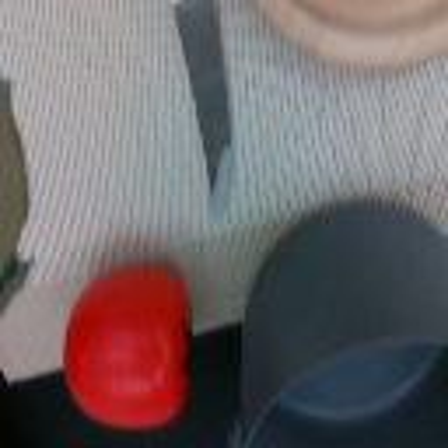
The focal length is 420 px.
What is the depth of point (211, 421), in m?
0.248
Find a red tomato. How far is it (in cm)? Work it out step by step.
Pixel: (127, 348)
Edge pixels: (64, 350), (183, 350)
Size in the image = 183 - 64 = 119 px
Physical size ≈ 5.1 cm
Depth = focal length × physical size / size in the image = 420 × 5.1 / 119 = 18.0 cm
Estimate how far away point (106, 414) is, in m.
0.187
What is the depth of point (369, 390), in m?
0.241
